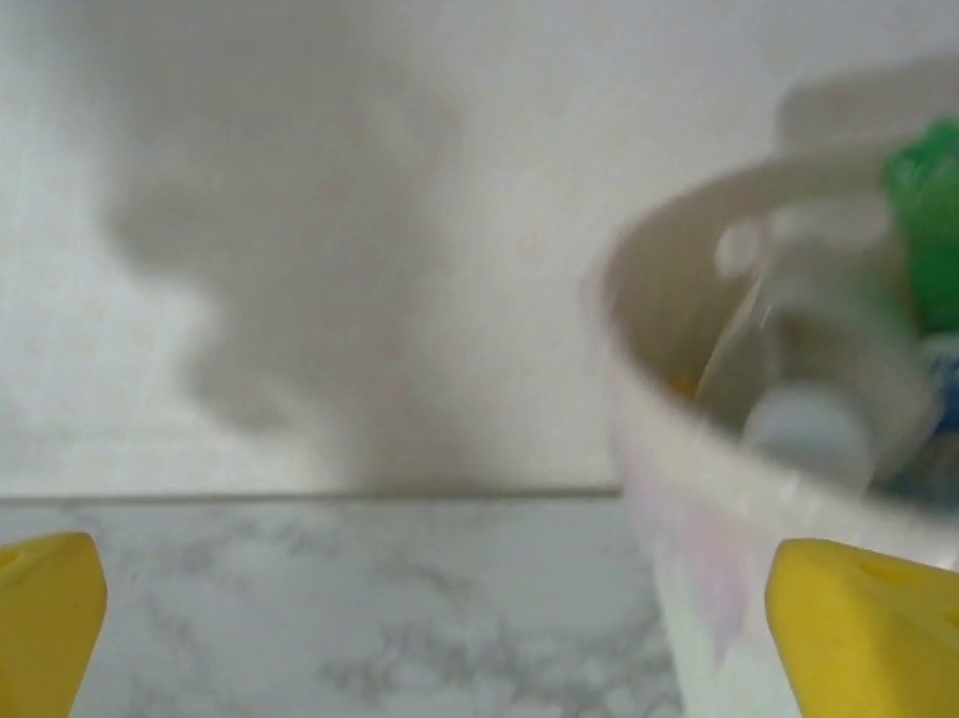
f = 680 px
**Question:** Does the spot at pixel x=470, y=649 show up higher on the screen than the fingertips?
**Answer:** No.

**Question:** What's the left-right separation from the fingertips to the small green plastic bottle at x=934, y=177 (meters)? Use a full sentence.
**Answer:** To be in line with the small green plastic bottle at x=934, y=177, the fingertips should slide 0.216 m to the right.

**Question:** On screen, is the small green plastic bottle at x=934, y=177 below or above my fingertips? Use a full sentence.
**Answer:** The small green plastic bottle at x=934, y=177 appears above the fingertips in the frame.

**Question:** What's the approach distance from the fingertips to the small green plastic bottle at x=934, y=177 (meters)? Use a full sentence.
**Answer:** Along the tool axis, the small green plastic bottle at x=934, y=177 sits beyond the tool tip by 0.222 m.

